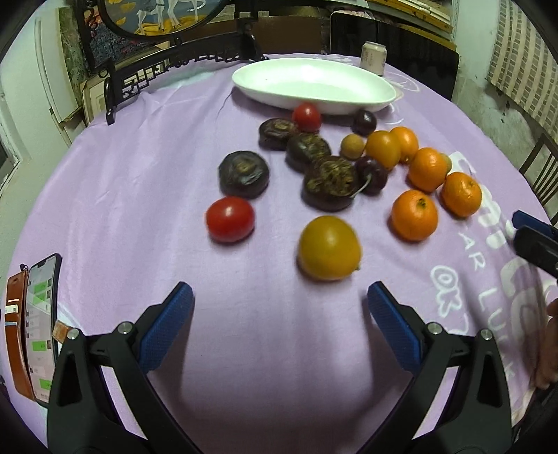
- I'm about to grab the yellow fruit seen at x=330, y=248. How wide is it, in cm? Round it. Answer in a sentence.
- The yellow fruit seen at x=330, y=248 is roughly 4cm across.
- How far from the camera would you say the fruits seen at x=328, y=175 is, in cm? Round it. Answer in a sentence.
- Seen from the camera, the fruits seen at x=328, y=175 lies at a depth of 14cm.
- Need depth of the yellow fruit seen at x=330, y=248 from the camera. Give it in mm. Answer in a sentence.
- Seen from the camera, the yellow fruit seen at x=330, y=248 lies at a depth of 106mm.
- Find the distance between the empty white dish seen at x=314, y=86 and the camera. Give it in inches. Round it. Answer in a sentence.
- Measured from the camera, the empty white dish seen at x=314, y=86 is 12in away.
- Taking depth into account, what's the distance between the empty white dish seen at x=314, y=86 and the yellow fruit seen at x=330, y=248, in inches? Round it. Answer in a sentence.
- The segment joining the empty white dish seen at x=314, y=86 and the yellow fruit seen at x=330, y=248 has a length of 12in.
